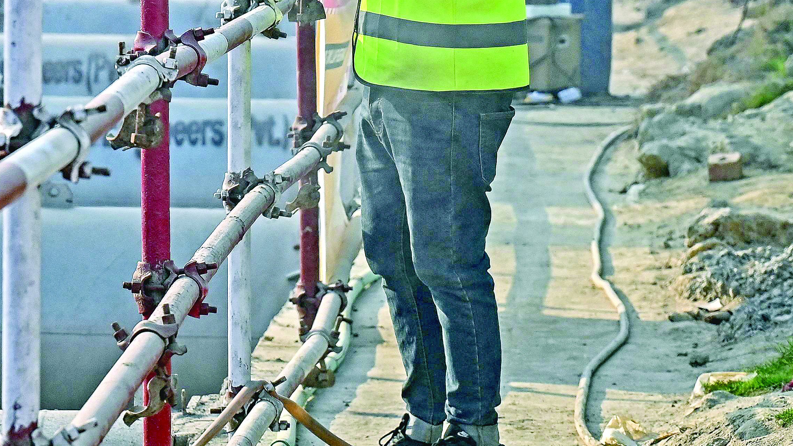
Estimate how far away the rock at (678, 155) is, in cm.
1803.1
